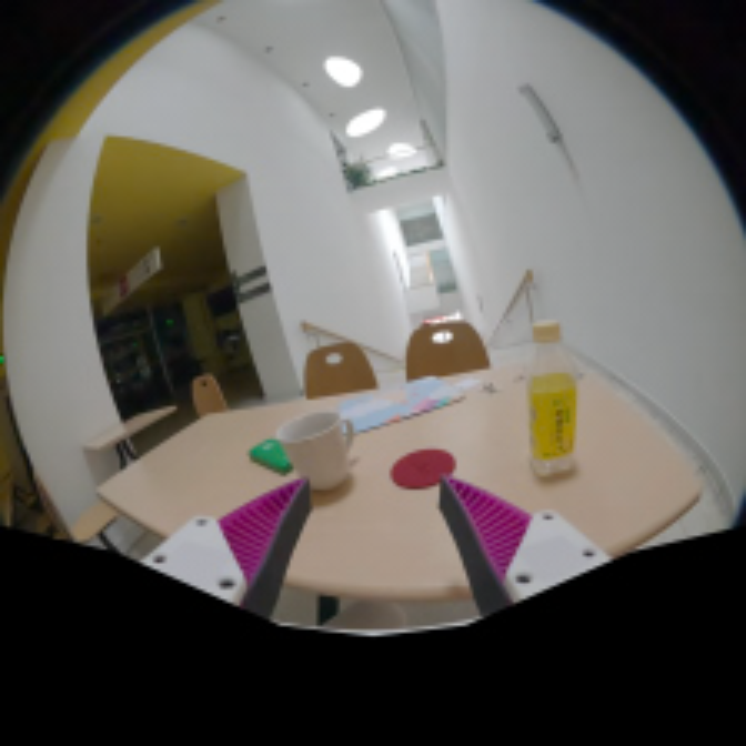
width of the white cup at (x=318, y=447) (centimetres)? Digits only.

8.4

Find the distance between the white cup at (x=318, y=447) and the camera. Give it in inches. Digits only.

14.0

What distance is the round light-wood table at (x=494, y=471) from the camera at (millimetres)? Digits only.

326

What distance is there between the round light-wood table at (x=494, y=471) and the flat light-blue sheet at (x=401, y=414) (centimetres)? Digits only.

27.2

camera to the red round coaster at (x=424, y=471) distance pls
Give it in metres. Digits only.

0.371

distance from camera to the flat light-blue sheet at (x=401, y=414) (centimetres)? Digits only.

57.8

